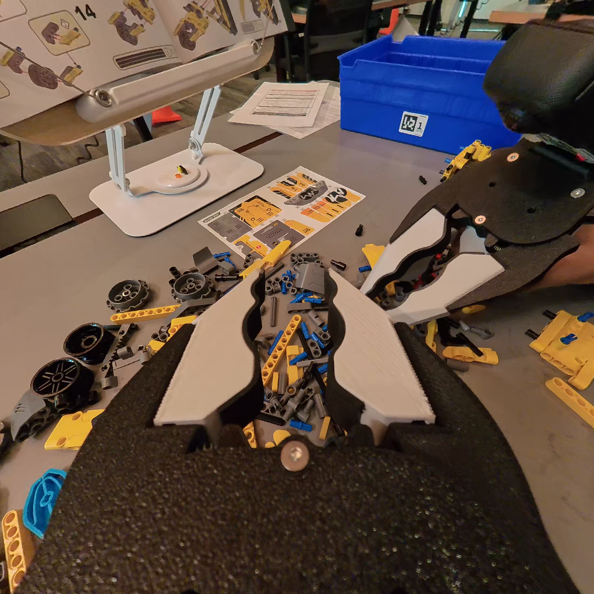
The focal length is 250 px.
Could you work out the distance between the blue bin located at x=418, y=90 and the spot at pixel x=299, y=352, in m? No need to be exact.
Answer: It comes to 0.43 m.
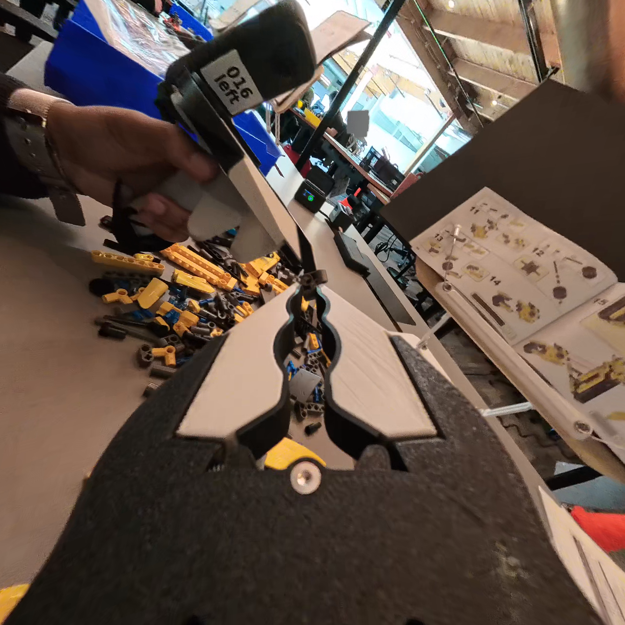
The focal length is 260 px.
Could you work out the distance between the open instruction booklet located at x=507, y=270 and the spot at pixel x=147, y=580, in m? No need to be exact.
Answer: It comes to 0.39 m.
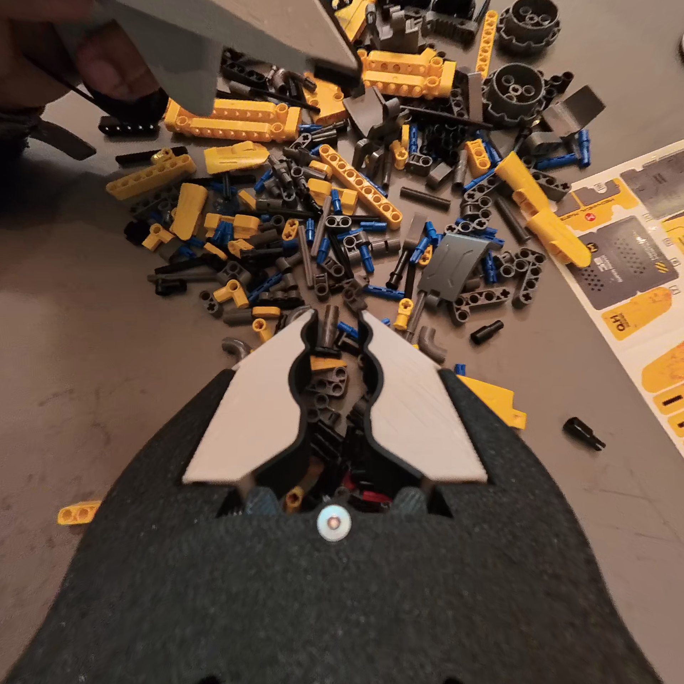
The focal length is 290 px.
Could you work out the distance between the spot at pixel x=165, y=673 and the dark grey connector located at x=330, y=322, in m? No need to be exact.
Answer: It comes to 0.13 m.
